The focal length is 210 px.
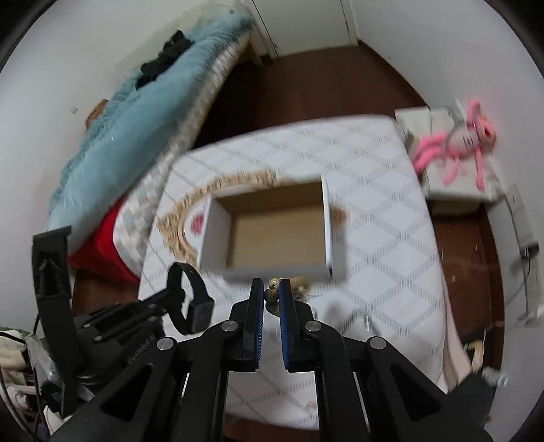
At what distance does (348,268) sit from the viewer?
0.910 feet

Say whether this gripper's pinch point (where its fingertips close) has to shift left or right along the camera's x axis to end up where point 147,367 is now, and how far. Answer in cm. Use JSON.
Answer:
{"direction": "left", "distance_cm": 4.1}

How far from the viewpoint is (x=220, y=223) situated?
0.338m

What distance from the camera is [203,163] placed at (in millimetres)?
476

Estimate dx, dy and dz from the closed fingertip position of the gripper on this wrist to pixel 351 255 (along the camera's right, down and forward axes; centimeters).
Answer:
(11.4, -0.2, 15.3)

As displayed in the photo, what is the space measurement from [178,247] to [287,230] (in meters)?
0.227

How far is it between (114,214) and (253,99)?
1295mm

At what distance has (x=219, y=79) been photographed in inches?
32.64

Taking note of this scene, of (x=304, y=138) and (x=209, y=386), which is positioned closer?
(x=209, y=386)

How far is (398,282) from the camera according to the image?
244mm

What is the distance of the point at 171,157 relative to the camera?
563 millimetres

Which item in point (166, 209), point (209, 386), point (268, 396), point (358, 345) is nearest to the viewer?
point (209, 386)

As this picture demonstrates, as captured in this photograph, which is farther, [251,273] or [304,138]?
[304,138]

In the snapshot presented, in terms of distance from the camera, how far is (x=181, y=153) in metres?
0.592

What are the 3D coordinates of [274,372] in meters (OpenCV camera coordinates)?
(0.005, 0.201, 0.250)

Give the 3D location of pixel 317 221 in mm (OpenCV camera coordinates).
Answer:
(72, -14, 317)

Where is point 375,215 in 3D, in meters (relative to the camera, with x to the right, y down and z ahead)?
(0.161, -0.024, 0.292)

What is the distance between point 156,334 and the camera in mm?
123

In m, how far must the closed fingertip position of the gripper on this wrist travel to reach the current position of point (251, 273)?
0.160

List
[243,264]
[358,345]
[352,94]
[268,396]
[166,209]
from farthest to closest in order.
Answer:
[352,94] > [166,209] > [243,264] > [268,396] > [358,345]

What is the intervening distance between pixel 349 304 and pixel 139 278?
56.5 cm

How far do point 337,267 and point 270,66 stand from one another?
2.025m

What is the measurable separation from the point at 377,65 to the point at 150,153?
5.730ft

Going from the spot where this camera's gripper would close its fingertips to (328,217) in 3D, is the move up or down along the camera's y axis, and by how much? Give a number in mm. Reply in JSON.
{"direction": "up", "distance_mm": 52}

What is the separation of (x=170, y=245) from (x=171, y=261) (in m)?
0.037

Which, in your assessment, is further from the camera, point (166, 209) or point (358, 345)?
point (166, 209)

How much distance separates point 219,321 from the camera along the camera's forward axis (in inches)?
12.09
